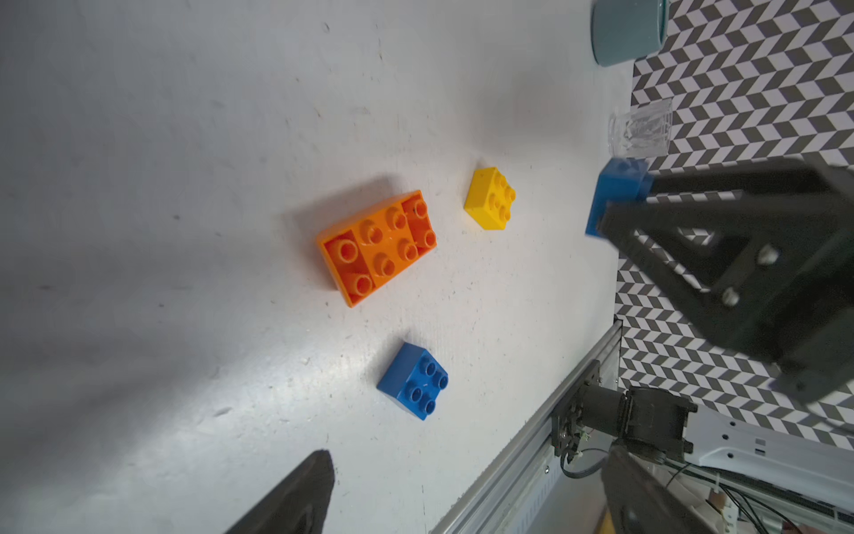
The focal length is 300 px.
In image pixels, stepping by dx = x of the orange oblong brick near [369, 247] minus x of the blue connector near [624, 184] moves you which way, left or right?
left

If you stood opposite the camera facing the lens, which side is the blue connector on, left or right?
left

